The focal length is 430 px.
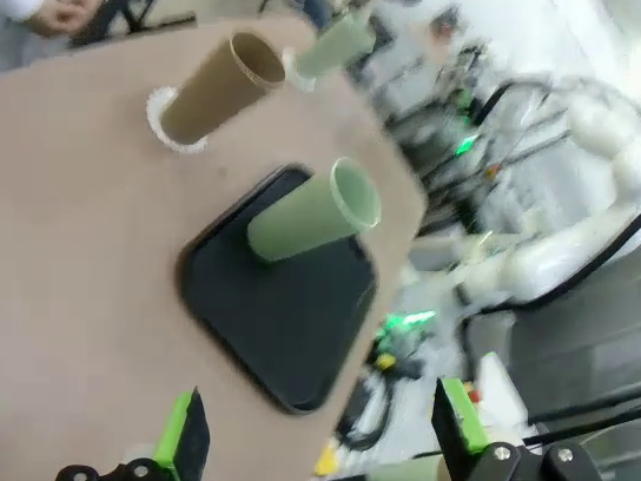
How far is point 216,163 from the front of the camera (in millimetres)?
560

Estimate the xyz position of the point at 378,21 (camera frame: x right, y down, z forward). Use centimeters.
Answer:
(40.0, -152.9, 270.1)

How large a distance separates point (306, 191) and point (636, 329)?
363.5 centimetres

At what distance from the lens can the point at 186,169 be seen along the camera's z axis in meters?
0.516

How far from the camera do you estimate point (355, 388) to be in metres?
0.807

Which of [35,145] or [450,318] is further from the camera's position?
[450,318]

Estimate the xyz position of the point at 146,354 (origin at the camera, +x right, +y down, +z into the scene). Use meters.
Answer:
(-0.173, 0.112, 0.391)

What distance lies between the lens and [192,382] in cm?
41.8

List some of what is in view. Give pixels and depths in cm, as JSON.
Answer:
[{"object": "coaster", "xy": [158, 104], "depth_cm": 51.3}]

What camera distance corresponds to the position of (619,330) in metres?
2.972

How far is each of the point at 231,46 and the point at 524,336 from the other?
4140 mm

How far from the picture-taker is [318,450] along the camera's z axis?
50.7 centimetres

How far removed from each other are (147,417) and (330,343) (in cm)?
29.6

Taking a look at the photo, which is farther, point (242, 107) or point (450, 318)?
point (450, 318)

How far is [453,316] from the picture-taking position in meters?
0.986

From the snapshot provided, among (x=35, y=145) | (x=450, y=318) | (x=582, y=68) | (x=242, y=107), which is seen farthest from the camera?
(x=582, y=68)

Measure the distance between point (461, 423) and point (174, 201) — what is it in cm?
44.6

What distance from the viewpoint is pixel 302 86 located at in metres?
0.807
